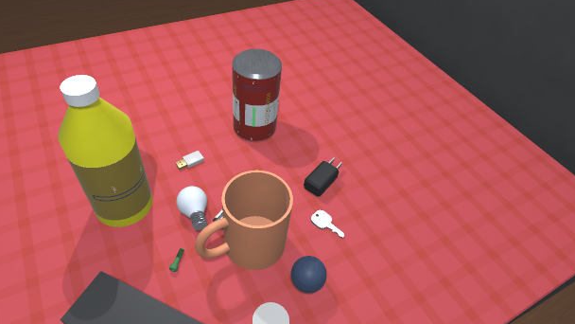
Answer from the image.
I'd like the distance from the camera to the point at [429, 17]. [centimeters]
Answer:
About 74 cm from the camera.
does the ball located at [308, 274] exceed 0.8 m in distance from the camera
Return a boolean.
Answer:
False
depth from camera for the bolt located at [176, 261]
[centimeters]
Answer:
The bolt located at [176, 261] sits about 43 cm away.
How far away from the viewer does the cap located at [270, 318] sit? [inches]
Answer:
16 in, roughly.
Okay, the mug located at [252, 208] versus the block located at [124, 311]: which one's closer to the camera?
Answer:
The block is the nearer one.
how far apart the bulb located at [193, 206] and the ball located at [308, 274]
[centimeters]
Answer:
Around 16 cm, point to point.
